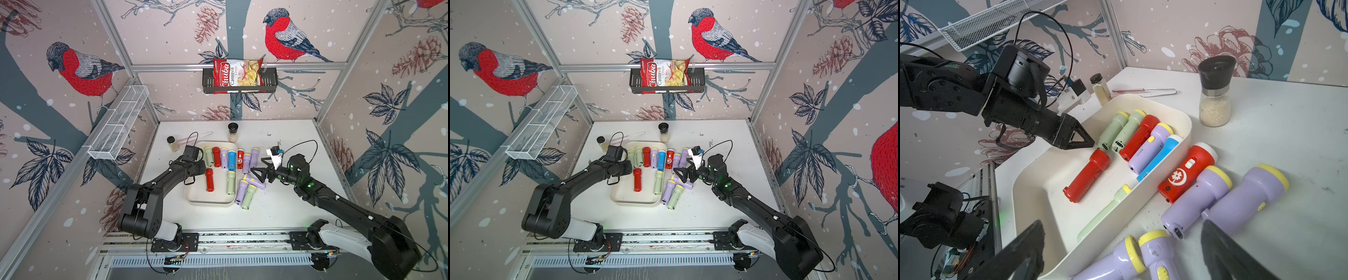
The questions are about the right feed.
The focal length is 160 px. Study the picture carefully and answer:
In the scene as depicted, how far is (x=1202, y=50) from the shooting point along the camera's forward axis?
521 millimetres

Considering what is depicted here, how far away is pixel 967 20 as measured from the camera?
17.17 inches

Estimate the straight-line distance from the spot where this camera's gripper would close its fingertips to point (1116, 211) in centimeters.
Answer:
15.7

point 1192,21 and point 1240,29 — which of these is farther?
point 1192,21

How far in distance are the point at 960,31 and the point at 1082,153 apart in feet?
1.516

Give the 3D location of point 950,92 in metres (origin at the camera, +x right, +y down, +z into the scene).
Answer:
(-0.240, -0.059, 0.218)

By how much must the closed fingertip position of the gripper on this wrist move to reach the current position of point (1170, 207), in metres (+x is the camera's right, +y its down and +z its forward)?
(0.077, 0.054, 0.159)

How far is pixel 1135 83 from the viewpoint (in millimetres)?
645

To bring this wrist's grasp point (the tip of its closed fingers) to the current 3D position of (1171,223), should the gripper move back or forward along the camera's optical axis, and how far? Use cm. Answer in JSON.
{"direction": "forward", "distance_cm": 13.9}

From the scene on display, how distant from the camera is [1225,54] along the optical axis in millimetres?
477

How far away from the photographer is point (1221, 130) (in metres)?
0.350

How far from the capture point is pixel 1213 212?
22.6 cm

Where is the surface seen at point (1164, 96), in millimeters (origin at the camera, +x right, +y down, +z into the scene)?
(137, -126, 511)

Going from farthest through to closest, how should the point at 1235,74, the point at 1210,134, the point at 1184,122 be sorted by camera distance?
1. the point at 1235,74
2. the point at 1210,134
3. the point at 1184,122

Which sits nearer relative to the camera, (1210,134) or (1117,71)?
(1210,134)

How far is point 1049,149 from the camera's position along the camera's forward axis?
0.397m

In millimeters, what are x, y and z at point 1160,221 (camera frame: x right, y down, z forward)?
(65, 134, 270)

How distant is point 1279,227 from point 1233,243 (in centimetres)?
22.5

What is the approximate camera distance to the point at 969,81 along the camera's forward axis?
0.764ft

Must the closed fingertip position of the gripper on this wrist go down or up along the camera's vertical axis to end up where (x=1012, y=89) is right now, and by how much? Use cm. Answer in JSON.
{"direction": "up", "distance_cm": 12.5}

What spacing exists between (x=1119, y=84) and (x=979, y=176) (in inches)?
24.95

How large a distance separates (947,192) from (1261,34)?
2.642 ft

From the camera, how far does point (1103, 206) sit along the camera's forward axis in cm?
32.5

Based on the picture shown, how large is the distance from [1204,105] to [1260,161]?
0.456ft

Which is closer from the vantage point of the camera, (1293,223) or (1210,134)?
(1293,223)

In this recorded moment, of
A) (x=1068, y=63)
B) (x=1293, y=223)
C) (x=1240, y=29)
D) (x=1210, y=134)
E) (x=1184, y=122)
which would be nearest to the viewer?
(x=1293, y=223)

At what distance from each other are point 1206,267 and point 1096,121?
36.4cm
